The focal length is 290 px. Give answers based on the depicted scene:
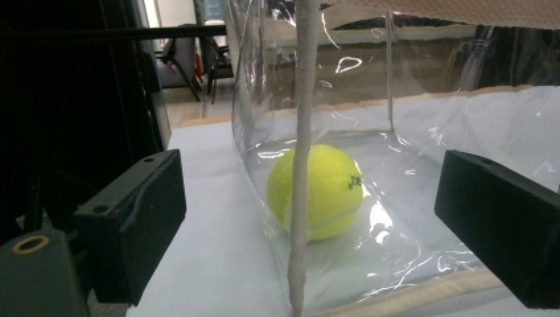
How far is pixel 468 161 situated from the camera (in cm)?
8.6

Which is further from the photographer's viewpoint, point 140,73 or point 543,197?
point 140,73

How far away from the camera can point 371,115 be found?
0.451 meters

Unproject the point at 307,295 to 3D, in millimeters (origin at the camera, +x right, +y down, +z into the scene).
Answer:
(16, 81, 170)

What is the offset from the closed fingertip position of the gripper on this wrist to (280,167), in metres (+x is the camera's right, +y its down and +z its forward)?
(-0.010, 0.004, 0.086)

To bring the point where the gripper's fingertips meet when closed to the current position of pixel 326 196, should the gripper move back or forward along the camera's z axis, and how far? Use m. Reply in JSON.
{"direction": "forward", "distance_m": 0.064}

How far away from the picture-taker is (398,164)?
31.2 cm

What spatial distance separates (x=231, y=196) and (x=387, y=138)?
0.735 feet

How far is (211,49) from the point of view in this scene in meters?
2.985

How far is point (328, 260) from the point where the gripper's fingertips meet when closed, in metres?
0.107

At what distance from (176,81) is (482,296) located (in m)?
3.152

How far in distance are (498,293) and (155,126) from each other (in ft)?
4.357

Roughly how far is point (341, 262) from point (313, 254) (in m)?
0.019

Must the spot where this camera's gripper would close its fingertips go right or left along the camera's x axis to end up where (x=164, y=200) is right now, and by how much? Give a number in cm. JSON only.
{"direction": "left", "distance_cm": 4.3}

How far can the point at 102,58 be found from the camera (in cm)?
107.4

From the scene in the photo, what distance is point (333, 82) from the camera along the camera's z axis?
1.374 ft

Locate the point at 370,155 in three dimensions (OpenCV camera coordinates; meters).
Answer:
(0.105, -0.004, 0.333)

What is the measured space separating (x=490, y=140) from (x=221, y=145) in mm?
350

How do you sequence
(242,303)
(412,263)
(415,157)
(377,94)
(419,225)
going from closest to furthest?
1. (242,303)
2. (412,263)
3. (419,225)
4. (415,157)
5. (377,94)

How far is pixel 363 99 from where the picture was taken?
44.9 centimetres

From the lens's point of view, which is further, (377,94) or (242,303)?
(377,94)

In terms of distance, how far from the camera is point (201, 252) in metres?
0.204

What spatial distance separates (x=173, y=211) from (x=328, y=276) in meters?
0.127

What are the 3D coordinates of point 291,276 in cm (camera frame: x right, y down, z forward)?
(0.5, 5.5, 13.3)

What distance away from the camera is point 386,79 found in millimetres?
439

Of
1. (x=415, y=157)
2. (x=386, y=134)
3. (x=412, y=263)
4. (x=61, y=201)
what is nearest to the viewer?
(x=412, y=263)

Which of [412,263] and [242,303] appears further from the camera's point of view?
[412,263]
